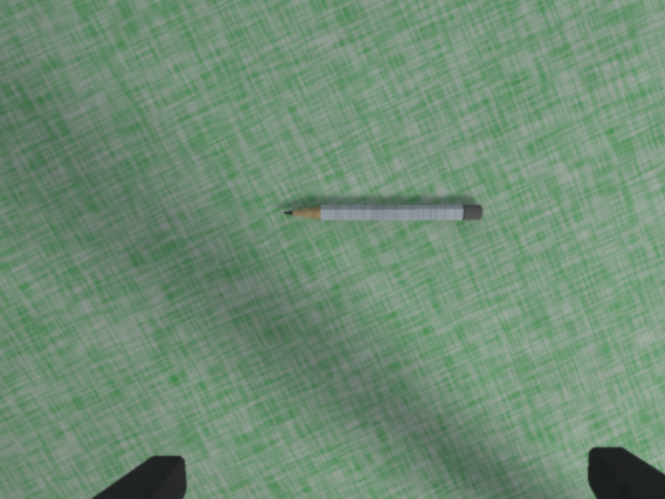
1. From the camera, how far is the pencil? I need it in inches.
I'd say 13.9in.
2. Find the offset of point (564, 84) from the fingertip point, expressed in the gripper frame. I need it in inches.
4.7in to the right, 3.9in up and 10.7in forward from the fingertips.
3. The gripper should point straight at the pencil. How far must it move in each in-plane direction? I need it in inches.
Move the gripper 0.3in to the right and 0.7in up.
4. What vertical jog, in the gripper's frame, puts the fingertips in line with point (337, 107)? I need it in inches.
Moving 3.4in up aligns it.
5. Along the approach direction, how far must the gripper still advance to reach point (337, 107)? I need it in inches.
It's 10.4in.
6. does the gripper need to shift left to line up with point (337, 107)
Yep
